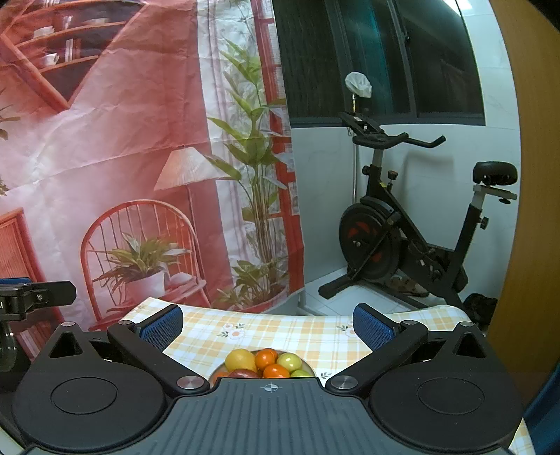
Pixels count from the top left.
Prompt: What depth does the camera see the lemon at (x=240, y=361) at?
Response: Approx. 0.427m

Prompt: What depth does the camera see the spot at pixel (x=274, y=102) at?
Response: Approx. 0.962m

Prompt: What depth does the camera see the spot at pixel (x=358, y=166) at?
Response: Approx. 1.652m

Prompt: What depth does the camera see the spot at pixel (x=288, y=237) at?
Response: Approx. 1.154m

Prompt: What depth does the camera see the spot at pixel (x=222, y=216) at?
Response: Approx. 0.937m

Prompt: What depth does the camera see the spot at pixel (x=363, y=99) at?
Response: Approx. 1.525m

